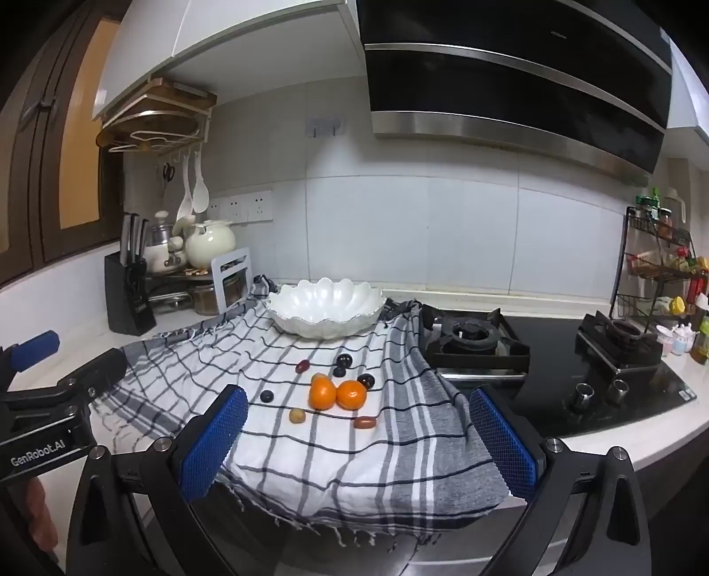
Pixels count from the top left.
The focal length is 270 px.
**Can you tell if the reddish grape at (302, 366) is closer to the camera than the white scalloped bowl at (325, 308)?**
yes

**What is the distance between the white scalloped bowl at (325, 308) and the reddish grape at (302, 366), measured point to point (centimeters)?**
Around 27.0 centimeters, point to point.

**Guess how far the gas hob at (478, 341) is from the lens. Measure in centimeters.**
Looks like 46.3 centimeters.

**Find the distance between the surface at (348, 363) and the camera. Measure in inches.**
18.6 inches or so.

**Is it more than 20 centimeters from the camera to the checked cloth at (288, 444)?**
yes

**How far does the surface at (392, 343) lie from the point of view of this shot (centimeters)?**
Depth: 53.4 centimeters.

